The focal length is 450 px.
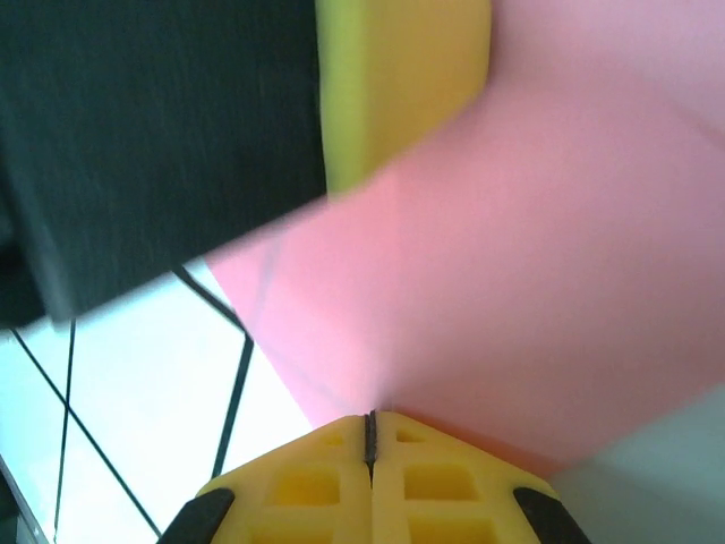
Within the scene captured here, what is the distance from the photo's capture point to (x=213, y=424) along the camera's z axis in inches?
5.29

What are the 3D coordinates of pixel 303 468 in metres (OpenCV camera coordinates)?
(-0.009, 0.030, 0.071)

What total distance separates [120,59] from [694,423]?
0.274 ft

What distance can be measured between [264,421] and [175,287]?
0.166 ft

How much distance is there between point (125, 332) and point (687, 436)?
0.538 feet

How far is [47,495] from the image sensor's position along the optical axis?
0.24 m

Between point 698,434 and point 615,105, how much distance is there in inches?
1.91

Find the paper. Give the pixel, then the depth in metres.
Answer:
[532,283], 0.074 metres

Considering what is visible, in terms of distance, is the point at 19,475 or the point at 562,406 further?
the point at 19,475

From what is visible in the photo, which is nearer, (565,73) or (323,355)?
(565,73)

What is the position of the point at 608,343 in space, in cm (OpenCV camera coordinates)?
(3.8, 1.0, 6.8)

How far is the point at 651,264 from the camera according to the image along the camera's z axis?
0.209 feet

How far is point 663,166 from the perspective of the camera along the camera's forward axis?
0.202ft

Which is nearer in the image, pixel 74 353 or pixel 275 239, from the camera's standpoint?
pixel 275 239

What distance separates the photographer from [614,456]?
0.229 ft

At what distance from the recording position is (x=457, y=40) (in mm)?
62

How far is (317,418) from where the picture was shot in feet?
0.35

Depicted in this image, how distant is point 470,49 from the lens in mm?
67
